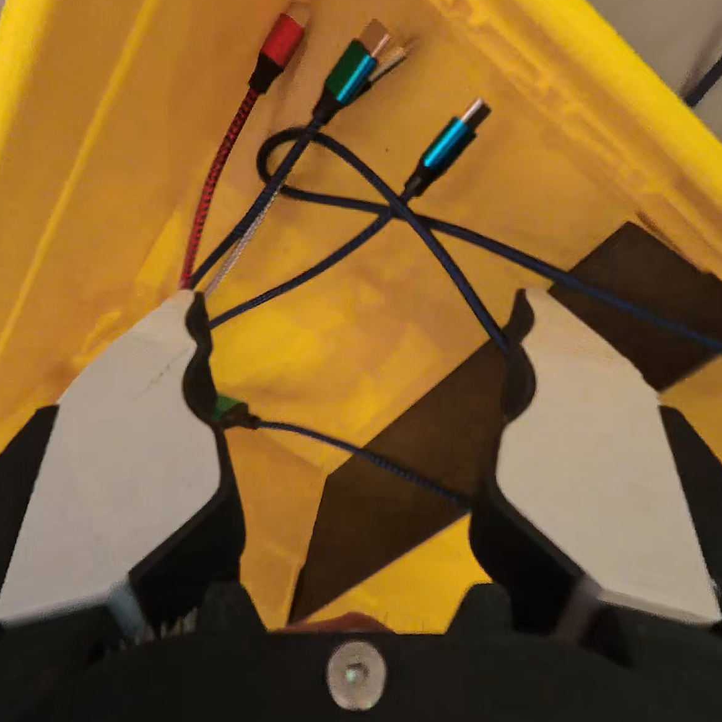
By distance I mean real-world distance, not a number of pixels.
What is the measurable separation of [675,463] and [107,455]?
87 millimetres

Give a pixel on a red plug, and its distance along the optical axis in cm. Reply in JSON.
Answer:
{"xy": [283, 36], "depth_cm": 14.1}

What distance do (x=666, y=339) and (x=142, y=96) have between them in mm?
141

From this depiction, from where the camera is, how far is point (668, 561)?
0.06 meters

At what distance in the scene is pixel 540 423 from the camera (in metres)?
0.08

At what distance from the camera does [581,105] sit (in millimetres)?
86

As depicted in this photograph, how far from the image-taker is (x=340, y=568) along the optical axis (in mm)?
202

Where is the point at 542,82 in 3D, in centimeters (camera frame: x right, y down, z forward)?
(3.5, -5.4, 9.2)

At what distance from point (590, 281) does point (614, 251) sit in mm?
13

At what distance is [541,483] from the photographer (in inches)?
2.91

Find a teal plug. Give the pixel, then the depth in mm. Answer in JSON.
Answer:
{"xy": [451, 139], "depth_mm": 131}

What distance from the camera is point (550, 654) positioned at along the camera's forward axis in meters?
0.05

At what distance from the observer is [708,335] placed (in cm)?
11.9

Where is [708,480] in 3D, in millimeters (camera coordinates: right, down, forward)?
(51, 17, 74)

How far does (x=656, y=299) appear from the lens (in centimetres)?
13.9

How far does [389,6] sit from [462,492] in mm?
152

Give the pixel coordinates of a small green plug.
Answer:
[228,408]
